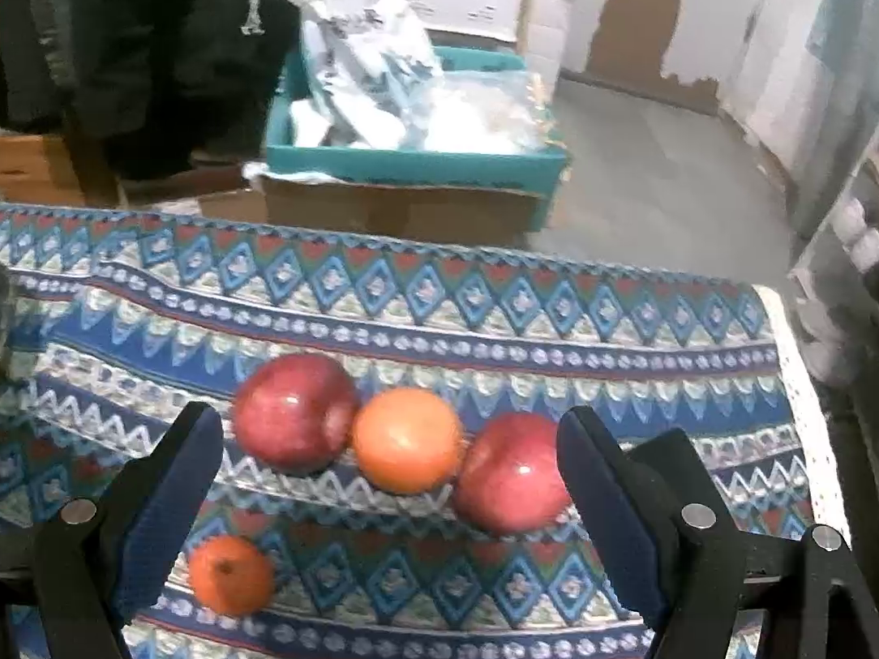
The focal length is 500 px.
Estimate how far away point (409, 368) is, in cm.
34.1
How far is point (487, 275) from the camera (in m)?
0.38
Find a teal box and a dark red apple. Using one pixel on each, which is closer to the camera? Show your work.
Teal box: at (529, 172), depth ≈ 55.0 cm
Dark red apple: at (294, 413), depth ≈ 24.9 cm
Depths: 24.9 < 55.0
Answer: dark red apple
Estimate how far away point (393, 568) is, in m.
0.25
